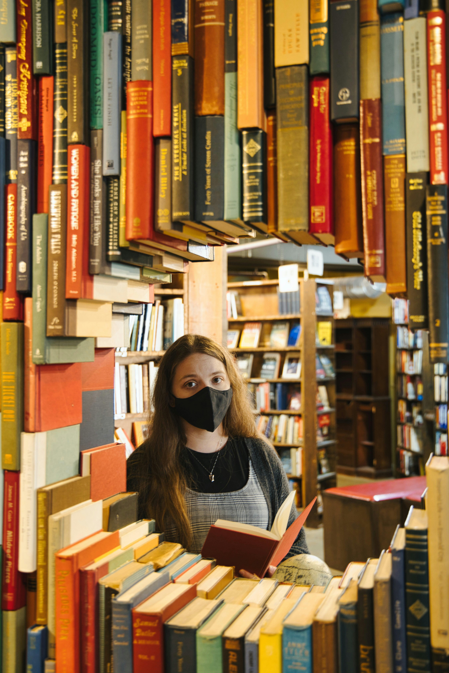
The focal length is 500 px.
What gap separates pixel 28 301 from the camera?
0.97 m

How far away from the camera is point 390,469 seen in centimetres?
798

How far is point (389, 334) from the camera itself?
27.1 feet

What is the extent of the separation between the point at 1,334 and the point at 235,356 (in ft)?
9.03

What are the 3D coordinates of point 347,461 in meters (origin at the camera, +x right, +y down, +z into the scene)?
(2.01, 2.04, 8.20)

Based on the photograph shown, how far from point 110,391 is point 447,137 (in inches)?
33.3

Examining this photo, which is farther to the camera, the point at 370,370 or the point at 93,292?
the point at 370,370

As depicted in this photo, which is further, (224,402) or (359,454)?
(359,454)

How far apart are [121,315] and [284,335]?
15.3ft

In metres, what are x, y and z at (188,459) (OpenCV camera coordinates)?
(-0.12, 0.42, 1.71)

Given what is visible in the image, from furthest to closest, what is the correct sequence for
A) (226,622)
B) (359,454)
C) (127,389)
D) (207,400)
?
(359,454) → (127,389) → (207,400) → (226,622)

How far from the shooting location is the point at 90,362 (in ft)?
3.67

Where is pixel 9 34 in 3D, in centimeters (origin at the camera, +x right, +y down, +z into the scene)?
(-43, -60, 100)

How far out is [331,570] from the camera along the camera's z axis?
13.2ft

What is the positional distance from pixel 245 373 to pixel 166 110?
5.03 m

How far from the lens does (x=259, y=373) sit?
5922 mm

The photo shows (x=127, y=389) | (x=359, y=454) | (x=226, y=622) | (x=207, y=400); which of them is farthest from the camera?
(x=359, y=454)

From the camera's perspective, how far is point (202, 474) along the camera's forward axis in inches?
66.9

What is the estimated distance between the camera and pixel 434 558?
74cm

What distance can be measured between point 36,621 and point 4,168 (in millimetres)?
888

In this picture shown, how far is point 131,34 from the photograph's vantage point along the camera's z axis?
0.93m

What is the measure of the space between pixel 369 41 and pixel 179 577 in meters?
1.00

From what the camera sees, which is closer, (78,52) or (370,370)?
(78,52)
